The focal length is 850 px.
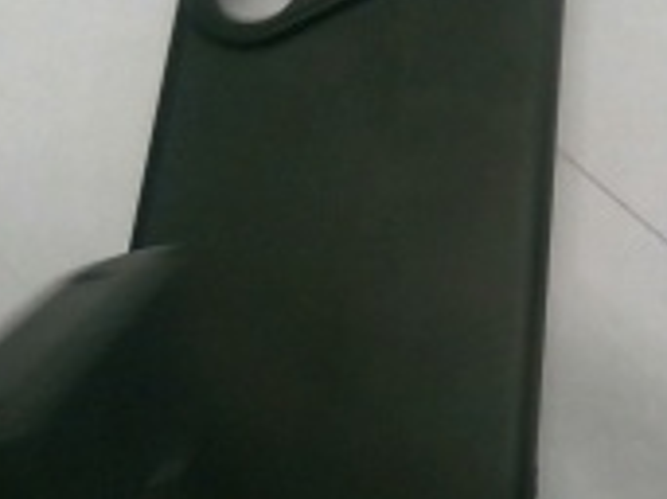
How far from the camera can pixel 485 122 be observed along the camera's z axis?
0.158m

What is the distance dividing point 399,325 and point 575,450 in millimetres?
38

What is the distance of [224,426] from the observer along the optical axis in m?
0.154

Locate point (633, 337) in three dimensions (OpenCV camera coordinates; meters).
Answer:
(0.055, 0.016, 0.149)

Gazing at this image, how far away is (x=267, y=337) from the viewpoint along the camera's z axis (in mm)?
156

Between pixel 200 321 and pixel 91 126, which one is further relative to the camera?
pixel 91 126

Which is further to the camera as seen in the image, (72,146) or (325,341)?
(72,146)

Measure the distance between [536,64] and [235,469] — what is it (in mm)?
93

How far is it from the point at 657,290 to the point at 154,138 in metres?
0.101

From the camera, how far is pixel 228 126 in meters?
0.168

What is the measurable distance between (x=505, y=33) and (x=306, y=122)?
0.042 metres

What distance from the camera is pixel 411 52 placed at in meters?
0.164

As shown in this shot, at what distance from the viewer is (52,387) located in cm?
7.1

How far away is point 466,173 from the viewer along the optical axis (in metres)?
0.156

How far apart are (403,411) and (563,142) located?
61 millimetres

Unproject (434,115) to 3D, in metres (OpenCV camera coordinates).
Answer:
(0.020, -0.026, 0.160)

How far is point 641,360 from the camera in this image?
0.148m

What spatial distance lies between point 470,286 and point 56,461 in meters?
0.093

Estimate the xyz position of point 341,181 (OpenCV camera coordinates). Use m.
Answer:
(0.002, -0.013, 0.161)

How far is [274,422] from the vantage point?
15.2cm
